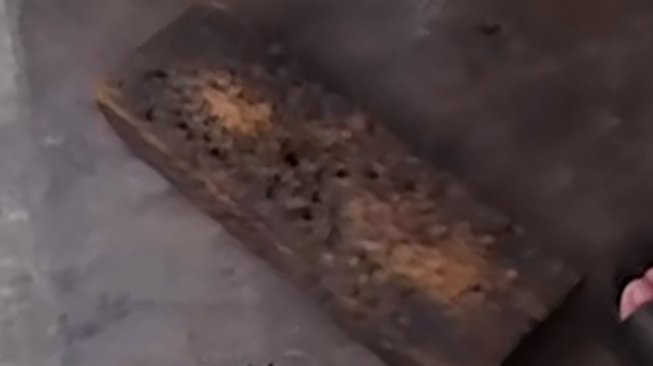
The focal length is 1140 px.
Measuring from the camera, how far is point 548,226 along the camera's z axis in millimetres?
710

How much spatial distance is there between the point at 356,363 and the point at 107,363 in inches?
5.69

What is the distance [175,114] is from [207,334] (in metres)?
0.13

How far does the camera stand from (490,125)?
73.5cm

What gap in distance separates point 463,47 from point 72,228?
0.29m

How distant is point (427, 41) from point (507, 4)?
65mm

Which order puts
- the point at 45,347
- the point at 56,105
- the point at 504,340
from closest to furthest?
1. the point at 504,340
2. the point at 45,347
3. the point at 56,105

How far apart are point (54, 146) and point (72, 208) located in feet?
0.16

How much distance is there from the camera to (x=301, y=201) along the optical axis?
65.4 centimetres

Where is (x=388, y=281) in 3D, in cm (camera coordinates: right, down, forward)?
(3.4, 5.4, 62.3)

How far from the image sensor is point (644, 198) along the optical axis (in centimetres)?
70.2

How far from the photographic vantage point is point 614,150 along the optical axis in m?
0.72

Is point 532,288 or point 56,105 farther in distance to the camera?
point 56,105

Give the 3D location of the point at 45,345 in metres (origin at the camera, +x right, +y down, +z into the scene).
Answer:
(-0.168, 0.097, 0.675)

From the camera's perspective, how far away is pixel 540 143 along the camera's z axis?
72.8cm

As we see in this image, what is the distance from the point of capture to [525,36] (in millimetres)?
777

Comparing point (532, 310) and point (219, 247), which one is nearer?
point (532, 310)

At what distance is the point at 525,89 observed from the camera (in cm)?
75.2

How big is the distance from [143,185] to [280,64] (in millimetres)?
116

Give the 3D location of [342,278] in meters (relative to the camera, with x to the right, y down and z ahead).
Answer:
(0.009, 0.053, 0.631)

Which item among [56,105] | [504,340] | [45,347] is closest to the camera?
[504,340]

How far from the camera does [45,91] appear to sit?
0.76 m

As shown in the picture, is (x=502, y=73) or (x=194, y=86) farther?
(x=502, y=73)
